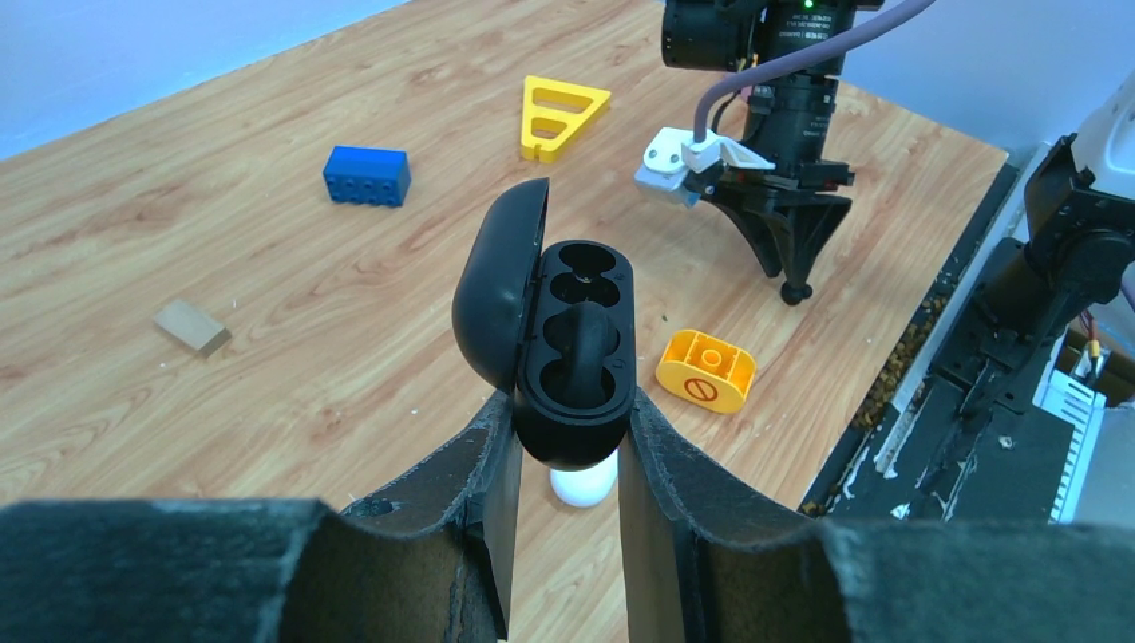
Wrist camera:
So if the glossy black oval pod near (541, 307) were to go to where the blue block near (364, 173) is, what's that move in the camera's left/right, up/down and forward/back? In centimetres, please.
17.4 cm left; 12.7 cm up; 36.7 cm forward
To end up at the blue block near (364, 173), should the yellow triangle be nudged left or right?
Left
The gripper's maximum opening is 2 cm. Is the blue block near (364, 173) too wide to go between the fingers? Yes or no?
Yes
In the photo, compared with the yellow triangle, is the glossy black oval pod down or up?
Down
compared to the yellow triangle, is the glossy black oval pod farther from or closer to the camera?
Closer
